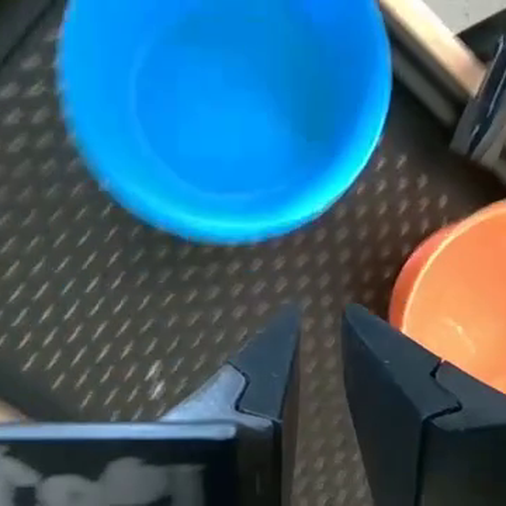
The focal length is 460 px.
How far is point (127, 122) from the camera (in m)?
0.198
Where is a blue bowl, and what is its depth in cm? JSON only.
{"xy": [225, 92], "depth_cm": 21.1}
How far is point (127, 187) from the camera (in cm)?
16.8
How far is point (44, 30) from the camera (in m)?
0.196
